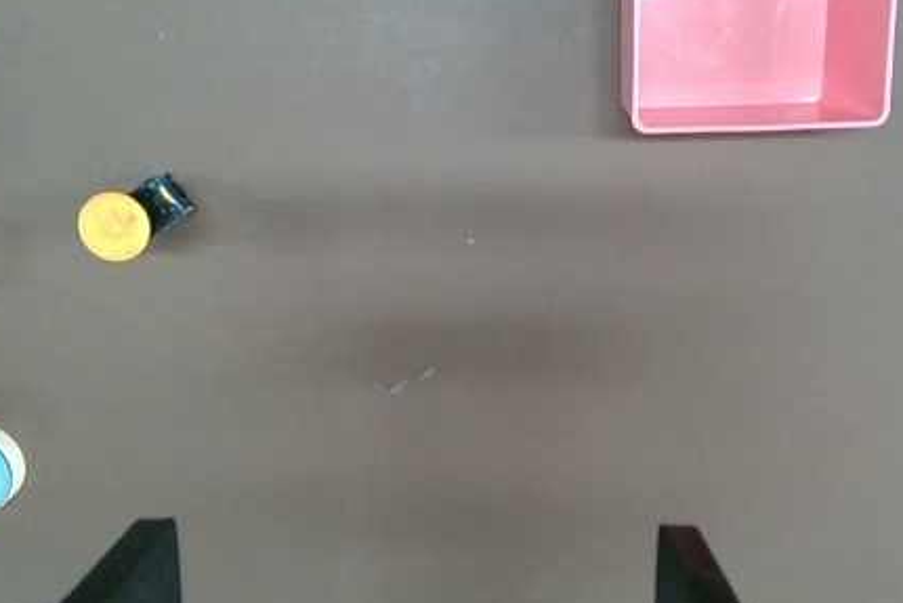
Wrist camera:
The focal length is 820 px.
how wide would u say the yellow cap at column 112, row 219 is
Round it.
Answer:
I'd put it at 4 cm.
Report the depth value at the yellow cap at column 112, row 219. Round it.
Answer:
44 cm from the camera.
